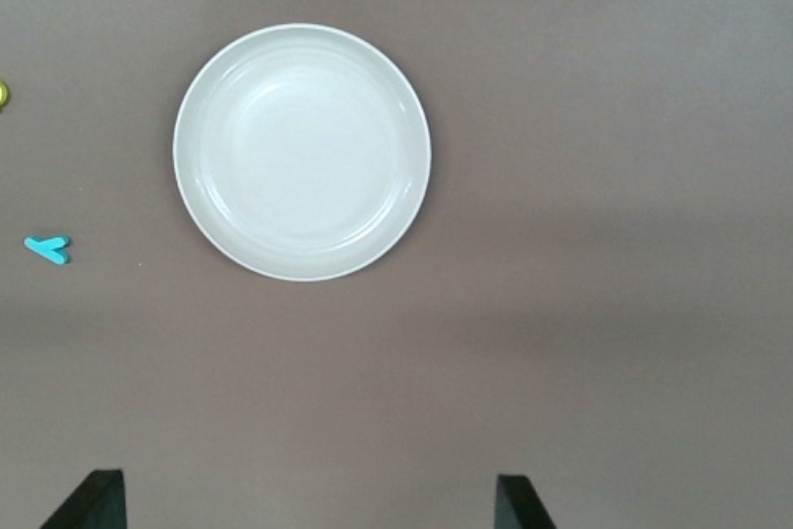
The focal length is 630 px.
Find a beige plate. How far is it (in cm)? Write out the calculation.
Pixel: (302, 152)
Edges: (171, 153), (430, 153)
Apparent size = 430 - 171 = 259 px
True size: about 19.9 cm
Depth = focal length * true size / apparent size = 630 * 19.9 / 259 = 48.4 cm
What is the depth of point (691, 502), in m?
0.615
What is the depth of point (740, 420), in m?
0.590
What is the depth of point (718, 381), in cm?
57.8
